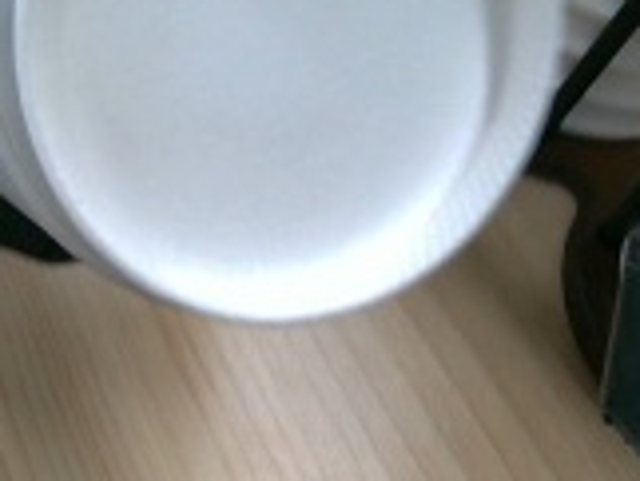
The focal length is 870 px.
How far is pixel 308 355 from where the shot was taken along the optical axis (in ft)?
0.75

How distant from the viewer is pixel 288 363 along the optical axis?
228 millimetres

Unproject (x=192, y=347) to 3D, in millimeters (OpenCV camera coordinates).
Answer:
(-34, 28, 224)

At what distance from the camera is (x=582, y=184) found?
26.7 centimetres

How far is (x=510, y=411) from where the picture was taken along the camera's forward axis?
235 mm

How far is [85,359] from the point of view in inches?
8.51

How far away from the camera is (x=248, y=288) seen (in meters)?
0.09

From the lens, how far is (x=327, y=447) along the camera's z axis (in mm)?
219

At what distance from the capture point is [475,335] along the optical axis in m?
0.24

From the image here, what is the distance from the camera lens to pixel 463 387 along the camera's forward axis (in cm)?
23.5

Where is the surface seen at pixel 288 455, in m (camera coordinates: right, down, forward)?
(-0.009, 0.053, 0.216)
